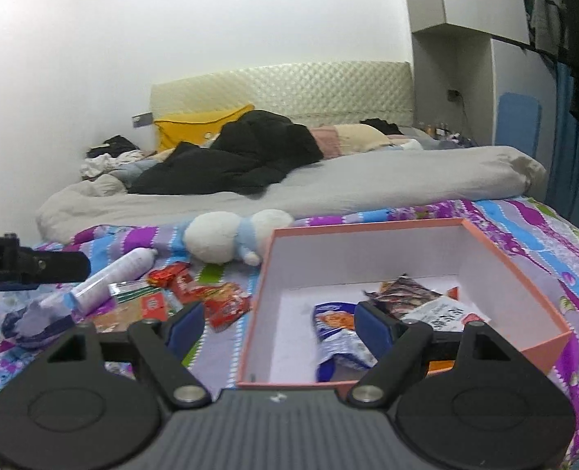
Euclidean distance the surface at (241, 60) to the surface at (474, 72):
1.586 m
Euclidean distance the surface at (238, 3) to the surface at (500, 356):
2.249 m
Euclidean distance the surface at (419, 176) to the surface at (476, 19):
1.395 m
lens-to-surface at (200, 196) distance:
0.854 m
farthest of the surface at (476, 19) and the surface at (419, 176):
The surface at (476, 19)
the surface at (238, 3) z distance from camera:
1.596 m
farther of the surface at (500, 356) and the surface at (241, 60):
The surface at (241, 60)
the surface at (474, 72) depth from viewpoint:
1.546 m
